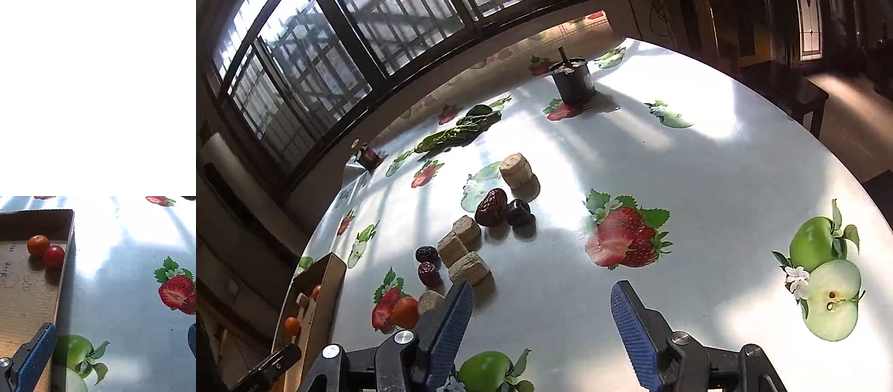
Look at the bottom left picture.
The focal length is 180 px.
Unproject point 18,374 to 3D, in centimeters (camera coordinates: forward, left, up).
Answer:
(7.2, 3.8, -3.8)

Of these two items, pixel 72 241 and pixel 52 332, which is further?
pixel 72 241

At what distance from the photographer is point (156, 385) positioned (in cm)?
15.3

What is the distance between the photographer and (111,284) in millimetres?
221

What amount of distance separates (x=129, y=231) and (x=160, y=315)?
0.507 ft

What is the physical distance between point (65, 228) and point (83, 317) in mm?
157

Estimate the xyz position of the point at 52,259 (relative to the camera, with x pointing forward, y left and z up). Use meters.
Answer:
(0.216, 0.058, 0.042)

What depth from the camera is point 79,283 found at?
222 millimetres

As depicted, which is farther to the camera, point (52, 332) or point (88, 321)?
point (88, 321)

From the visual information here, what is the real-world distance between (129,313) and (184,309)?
0.228ft

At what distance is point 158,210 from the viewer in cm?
32.0

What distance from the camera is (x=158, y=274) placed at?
0.229 meters

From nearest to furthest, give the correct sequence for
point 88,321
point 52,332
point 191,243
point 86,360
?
point 52,332 < point 86,360 < point 88,321 < point 191,243

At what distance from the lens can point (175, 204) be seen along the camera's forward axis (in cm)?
34.0

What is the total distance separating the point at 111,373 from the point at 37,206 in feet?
1.139

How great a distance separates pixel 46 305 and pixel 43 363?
0.365ft

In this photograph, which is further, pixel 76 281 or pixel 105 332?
pixel 76 281

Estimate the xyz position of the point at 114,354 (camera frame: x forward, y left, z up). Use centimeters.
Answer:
(17.3, -1.6, -6.1)

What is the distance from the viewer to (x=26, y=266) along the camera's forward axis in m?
0.234

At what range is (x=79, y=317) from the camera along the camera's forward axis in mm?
197

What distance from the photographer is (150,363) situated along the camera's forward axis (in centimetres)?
16.6

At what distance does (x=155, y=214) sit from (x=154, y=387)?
0.301m

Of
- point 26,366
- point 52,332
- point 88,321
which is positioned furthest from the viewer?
point 88,321
